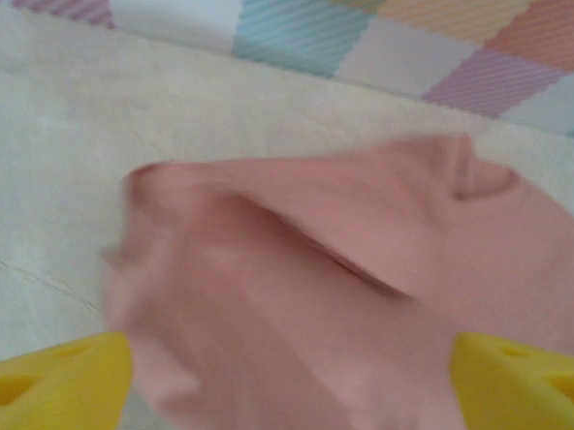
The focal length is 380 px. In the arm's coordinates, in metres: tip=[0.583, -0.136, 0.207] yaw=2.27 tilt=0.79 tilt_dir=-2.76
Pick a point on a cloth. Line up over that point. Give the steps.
Cloth: at (291, 297)
Going straight down, the gripper lands at: (209, 334)
Gap right in the image ≈ 0.055 m
Gap up in the image ≈ 0.024 m
Image right, in the arm's axes = (cos(yaw), sin(yaw)) = (cos(2.27), sin(2.27)) = (-0.644, 0.765)
Image up, in the arm's axes = (-sin(yaw), cos(yaw)) = (-0.765, -0.644)
Move = gap right × image right + gap up × image up = 0.055 × (-0.644, 0.765) + 0.024 × (-0.765, -0.644) = (-0.054, 0.027) m
Goal = tip + move = (0.583, -0.136) + (-0.054, 0.027) = (0.529, -0.109) m
Length of the move = √((-0.054)² + 0.027²) = 0.060 m
Already lined up (within 0.02 m)? 0.060 ≥ 0.02, so no
